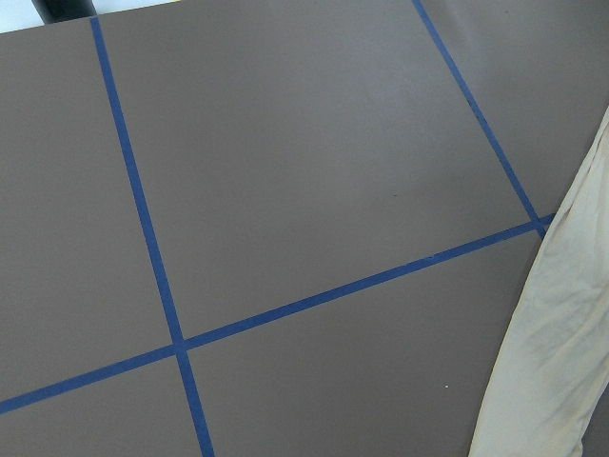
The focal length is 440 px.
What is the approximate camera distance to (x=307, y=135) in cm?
49.9

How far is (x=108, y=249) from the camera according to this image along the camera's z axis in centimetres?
43.2

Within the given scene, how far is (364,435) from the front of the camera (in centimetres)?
40.1

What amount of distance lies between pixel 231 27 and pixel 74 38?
0.181 metres

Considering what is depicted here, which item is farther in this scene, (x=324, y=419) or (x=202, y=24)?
(x=202, y=24)

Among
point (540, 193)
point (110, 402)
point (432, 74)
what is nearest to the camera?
point (110, 402)

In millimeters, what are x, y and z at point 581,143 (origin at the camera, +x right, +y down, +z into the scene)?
(337, -107, 537)

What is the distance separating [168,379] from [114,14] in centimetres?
42.4

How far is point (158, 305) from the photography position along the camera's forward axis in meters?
0.420

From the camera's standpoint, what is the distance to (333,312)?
435mm

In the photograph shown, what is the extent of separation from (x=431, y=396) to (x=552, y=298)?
169 millimetres

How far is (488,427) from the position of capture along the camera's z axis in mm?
412

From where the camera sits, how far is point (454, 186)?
0.498 meters

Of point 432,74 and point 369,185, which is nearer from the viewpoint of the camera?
point 369,185

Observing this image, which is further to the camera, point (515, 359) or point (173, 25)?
point (173, 25)

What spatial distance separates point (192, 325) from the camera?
41.7 centimetres

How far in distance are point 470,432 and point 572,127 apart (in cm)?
38.5

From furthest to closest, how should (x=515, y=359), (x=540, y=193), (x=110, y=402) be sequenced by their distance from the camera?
(x=540, y=193) > (x=515, y=359) > (x=110, y=402)

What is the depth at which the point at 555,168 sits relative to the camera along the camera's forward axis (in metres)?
0.520

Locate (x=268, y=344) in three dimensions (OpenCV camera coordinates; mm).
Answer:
(-34, 107, 419)

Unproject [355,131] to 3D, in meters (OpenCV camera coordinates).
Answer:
(0.058, -0.114, 0.507)

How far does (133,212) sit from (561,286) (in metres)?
0.452

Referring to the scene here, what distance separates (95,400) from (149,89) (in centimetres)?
32.6
